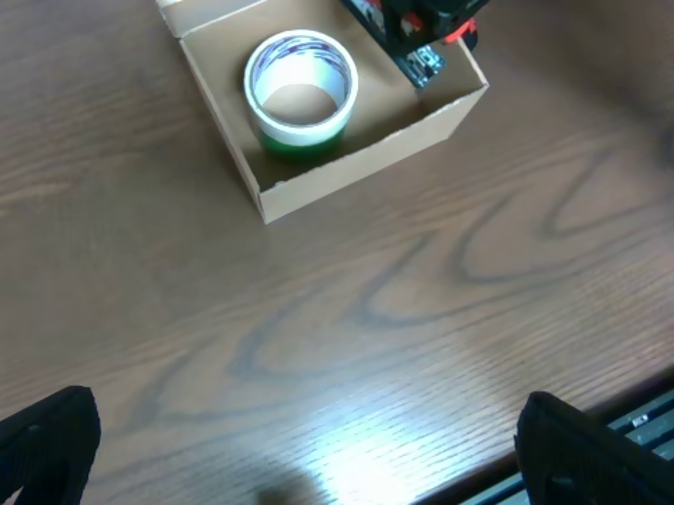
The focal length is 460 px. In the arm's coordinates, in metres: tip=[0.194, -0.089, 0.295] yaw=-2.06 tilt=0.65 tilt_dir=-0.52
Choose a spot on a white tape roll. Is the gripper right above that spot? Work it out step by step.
White tape roll: at (299, 56)
Going straight down, the gripper lands at: (293, 358)
Gap right in the image ≈ 0.001 m
Gap up in the image ≈ 0.253 m
Image right, in the arm's axes = (cos(yaw), sin(yaw)) = (cos(-2.06), sin(-2.06)) = (-0.470, -0.883)
Image up, in the arm's axes = (-sin(yaw), cos(yaw)) = (0.883, -0.470)
Move = gap right × image right + gap up × image up = 0.001 × (-0.470, -0.883) + 0.253 × (0.883, -0.470) = (0.223, -0.120) m
Goal = tip + move = (0.194, -0.089) + (0.223, -0.120) = (0.417, -0.209) m
Distance to move = √(0.223² + (-0.120)²) = 0.253 m
Lined up (within 0.02 m)? 0.253 ≥ 0.02, so no
